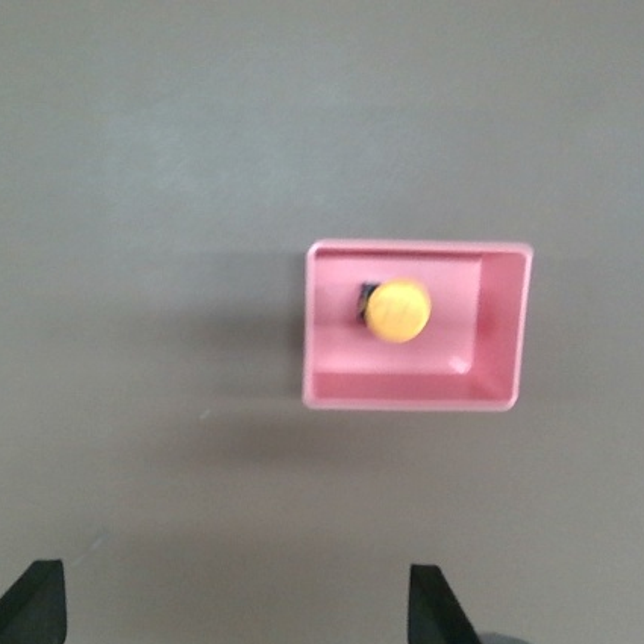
Is the yellow cap near (396, 306) in the direction the gripper goes when it moves left in the camera image?
no
Sliding the camera sideways to centre the pink tray near (461, 364), which way should it move, right or left?
right
